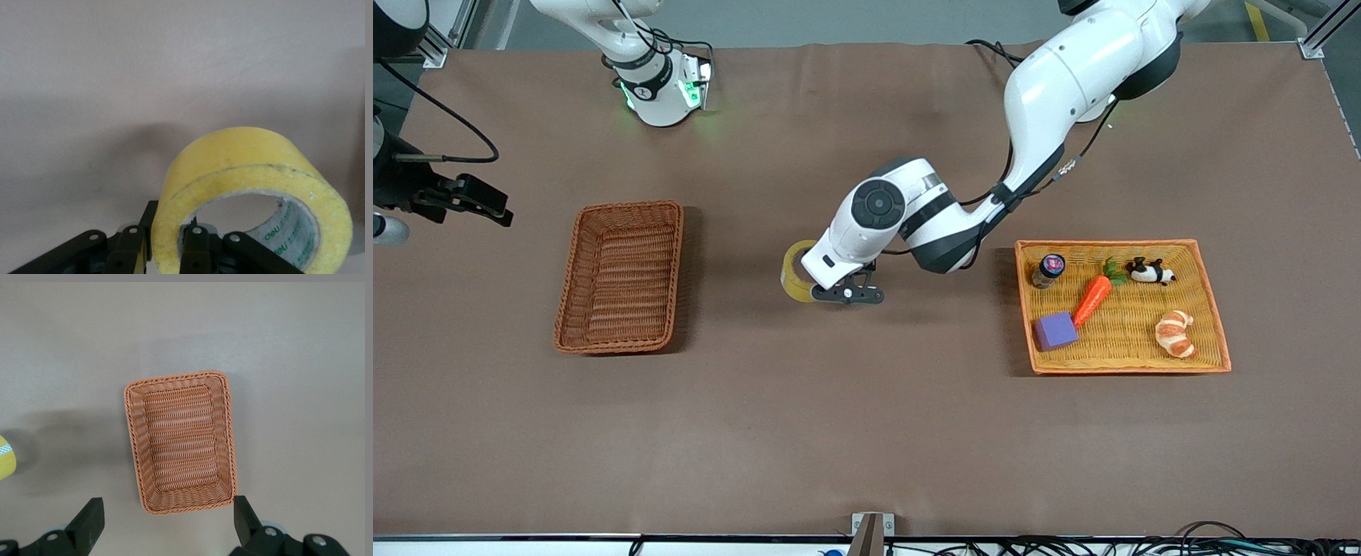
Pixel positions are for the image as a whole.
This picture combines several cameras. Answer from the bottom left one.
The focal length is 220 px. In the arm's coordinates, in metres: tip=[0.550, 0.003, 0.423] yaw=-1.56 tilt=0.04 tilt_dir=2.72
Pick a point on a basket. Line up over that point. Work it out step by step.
Basket: pixel (183, 442)
Spot straight below the gripper: (180, 419)
Error right in the image ≈ 0.004 m
Error up in the image ≈ -0.063 m
Image right, in the arm's axes = (cos(yaw), sin(yaw)) = (cos(-1.56), sin(-1.56)) = (0.011, -1.000)
Image up, in the arm's axes = (-sin(yaw), cos(yaw)) = (1.000, 0.011)
Move = error right × image right + error up × image up = 0.004 × (0.011, -1.000) + (-0.063) × (1.000, 0.011) = (-0.063, -0.005) m
Target = tip + move = (0.550, 0.003) + (-0.063, -0.005) = (0.487, -0.002) m
Length of the move = √((-0.063)² + (-0.005)²) = 0.063 m
Lined up to begin with (within 0.02 m)? 0.063 ≥ 0.02, so no
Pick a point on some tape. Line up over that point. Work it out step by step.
Tape: pixel (5, 456)
Spot straight below the gripper: (180, 419)
Error right in the image ≈ -0.348 m
Error up in the image ≈ -0.048 m
Image right, in the arm's axes = (cos(yaw), sin(yaw)) = (cos(-1.56), sin(-1.56)) = (0.011, -1.000)
Image up, in the arm's axes = (-sin(yaw), cos(yaw)) = (1.000, 0.011)
Move = error right × image right + error up × image up = -0.348 × (0.011, -1.000) + (-0.048) × (1.000, 0.011) = (-0.052, 0.347) m
Target = tip + move = (0.550, 0.003) + (-0.052, 0.347) = (0.498, 0.350) m
Length of the move = √((-0.052)² + 0.347²) = 0.351 m
Lined up to begin with (within 0.02 m)? 0.351 ≥ 0.02, so no
